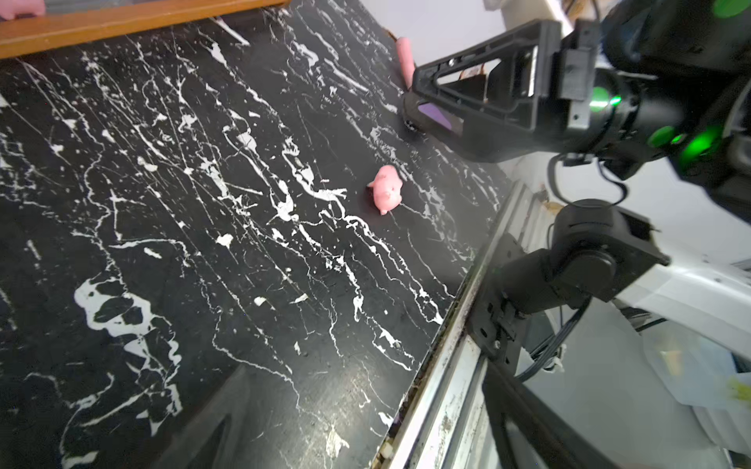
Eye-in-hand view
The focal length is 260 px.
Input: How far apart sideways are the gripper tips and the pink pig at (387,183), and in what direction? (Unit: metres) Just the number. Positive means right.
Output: 0.022
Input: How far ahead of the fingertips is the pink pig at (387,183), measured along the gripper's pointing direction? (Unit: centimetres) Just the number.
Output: 21.4
